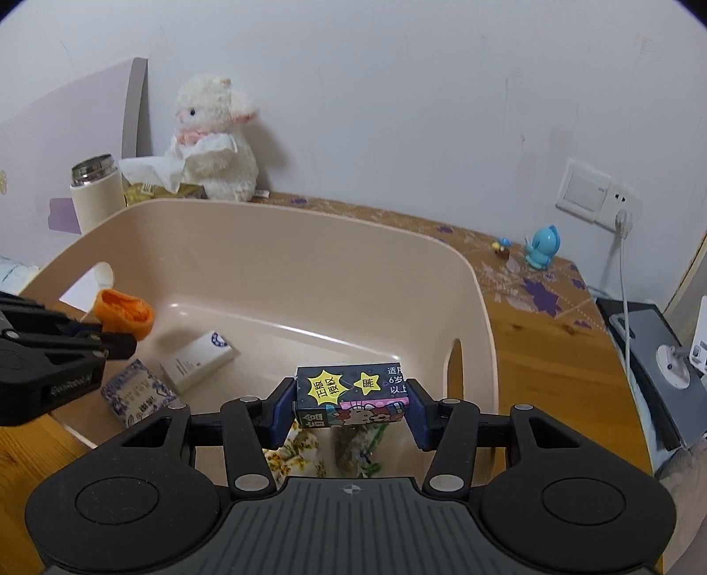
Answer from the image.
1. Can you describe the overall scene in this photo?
A black gripper holds a small printed box over a beige plastic bin containing several small items. The bin sits on a wooden surface against a pale wall, with a white plush toy and a pale bottle behind it. A small blue figure and a wall socket with a cable are off to the right.
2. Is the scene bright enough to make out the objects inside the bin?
Yes, the lighting is even enough to see the items in the bin.
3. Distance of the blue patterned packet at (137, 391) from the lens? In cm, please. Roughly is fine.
21cm
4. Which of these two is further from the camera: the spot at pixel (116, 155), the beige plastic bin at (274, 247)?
the spot at pixel (116, 155)
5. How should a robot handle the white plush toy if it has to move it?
Grip its body gently
